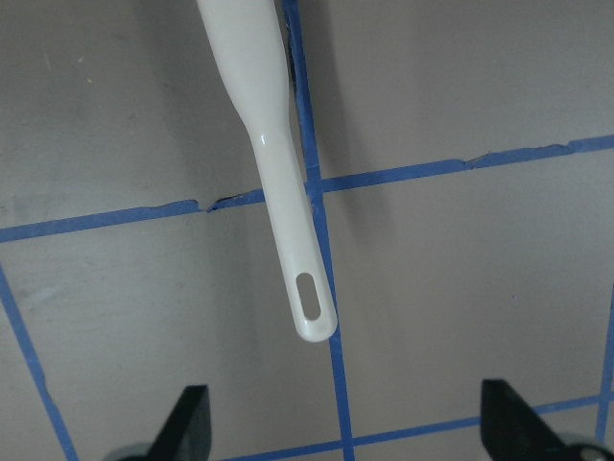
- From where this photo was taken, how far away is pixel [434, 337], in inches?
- Approx. 14.6 in.
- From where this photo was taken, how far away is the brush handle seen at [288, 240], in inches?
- Approx. 9.7 in.
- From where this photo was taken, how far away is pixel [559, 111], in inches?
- Approx. 12.3 in.
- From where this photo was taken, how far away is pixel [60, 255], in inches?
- Approx. 12.7 in.
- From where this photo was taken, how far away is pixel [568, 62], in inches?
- Approx. 11.9 in.
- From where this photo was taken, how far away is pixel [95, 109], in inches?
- Approx. 11.4 in.
